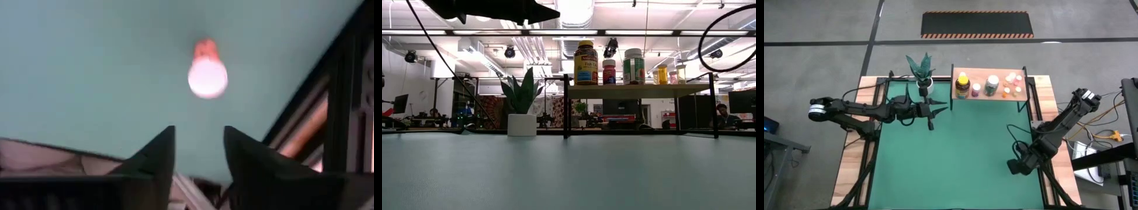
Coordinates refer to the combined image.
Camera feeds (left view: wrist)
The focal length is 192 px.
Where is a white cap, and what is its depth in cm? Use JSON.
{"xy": [207, 73], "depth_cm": 12.3}
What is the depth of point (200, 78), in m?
0.125
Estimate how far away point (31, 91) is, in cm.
21.2
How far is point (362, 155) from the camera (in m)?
0.125
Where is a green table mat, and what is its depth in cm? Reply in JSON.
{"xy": [87, 69], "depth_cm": 19.0}
